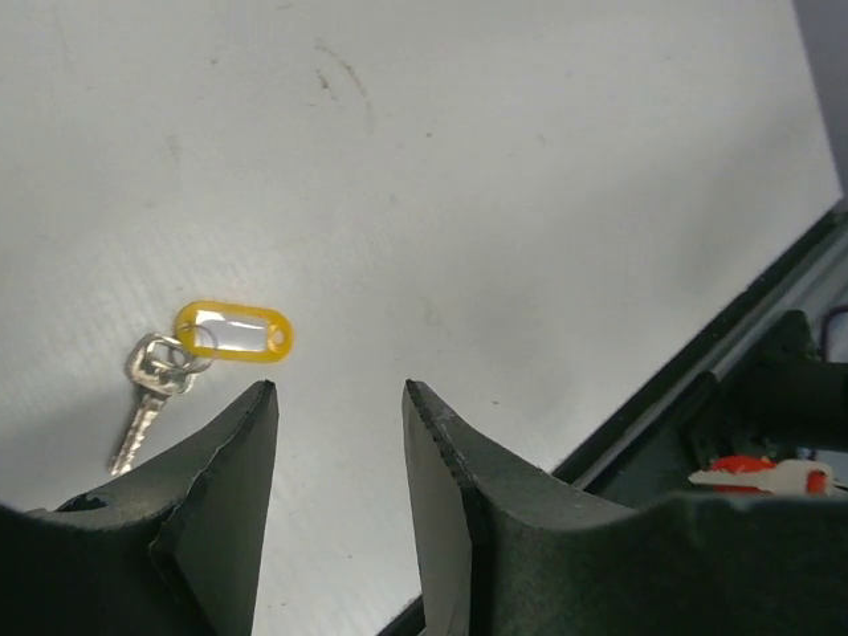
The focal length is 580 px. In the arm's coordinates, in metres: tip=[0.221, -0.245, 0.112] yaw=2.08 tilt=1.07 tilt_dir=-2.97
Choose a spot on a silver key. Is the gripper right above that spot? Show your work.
Silver key: pixel (146, 400)
Where the gripper would land: (221, 390)
Error right in the picture ≈ -0.029 m
Error up in the picture ≈ -0.005 m
Picture right, in the arm's axes = (cos(yaw), sin(yaw)) = (cos(2.08), sin(2.08)) = (-0.487, 0.873)
Picture up, in the arm's axes = (-sin(yaw), cos(yaw)) = (-0.873, -0.487)
Move = error right · picture right + error up · picture up = -0.029 · (-0.487, 0.873) + (-0.005) · (-0.873, -0.487) = (0.018, -0.023) m
Target = tip + move = (0.221, -0.245) + (0.018, -0.023) = (0.239, -0.268) m
Length of the move = √(0.018² + (-0.023)²) = 0.029 m
Lined up (within 0.02 m)? 0.029 ≥ 0.02, so no
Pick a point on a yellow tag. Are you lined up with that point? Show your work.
Yellow tag: pixel (232, 331)
Where the gripper would land: (221, 390)
Error right in the picture ≈ 0.004 m
Error up in the picture ≈ 0.023 m
Picture right, in the arm's axes = (cos(yaw), sin(yaw)) = (cos(2.08), sin(2.08)) = (-0.487, 0.873)
Picture up, in the arm's axes = (-sin(yaw), cos(yaw)) = (-0.873, -0.487)
Move = error right · picture right + error up · picture up = 0.004 · (-0.487, 0.873) + 0.023 · (-0.873, -0.487) = (-0.022, -0.008) m
Target = tip + move = (0.221, -0.245) + (-0.022, -0.008) = (0.199, -0.253) m
Length of the move = √((-0.022)² + (-0.008)²) = 0.023 m
Lined up (within 0.02 m)? 0.023 ≥ 0.02, so no
